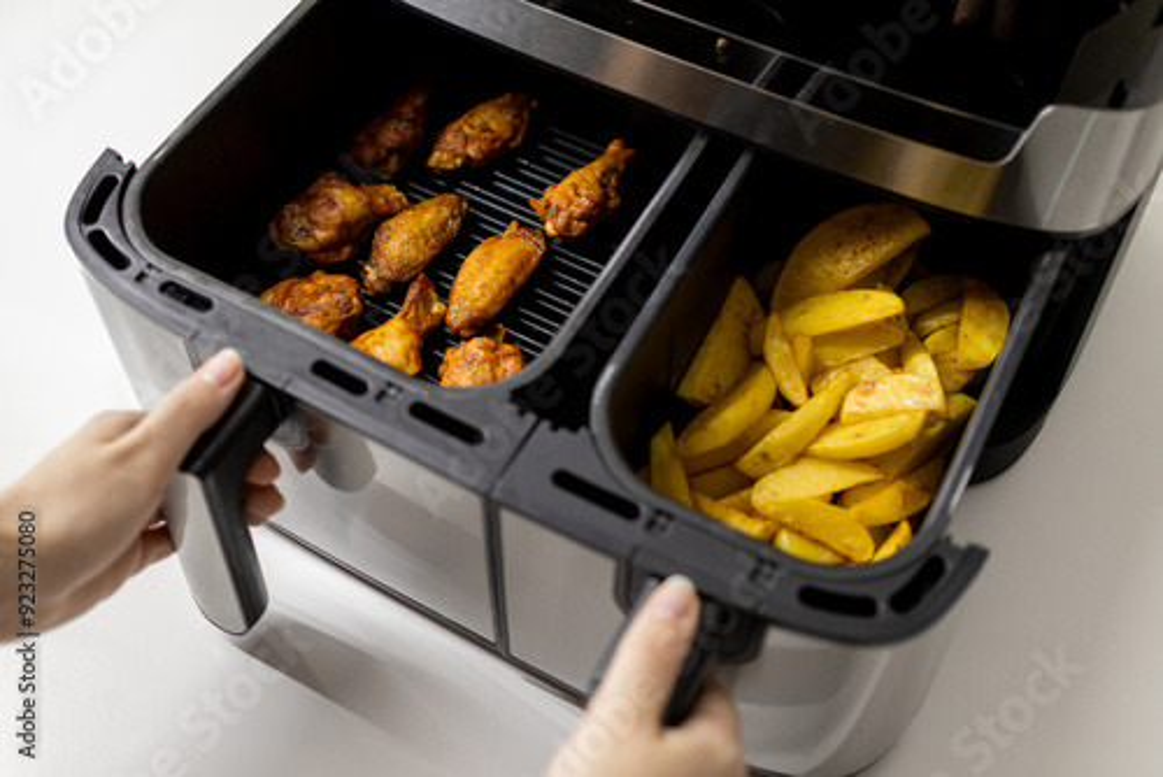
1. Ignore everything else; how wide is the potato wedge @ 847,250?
33 mm wide.
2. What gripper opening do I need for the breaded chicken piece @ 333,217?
Maybe 42 mm.
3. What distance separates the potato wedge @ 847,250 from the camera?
Somewhere near 926 mm.
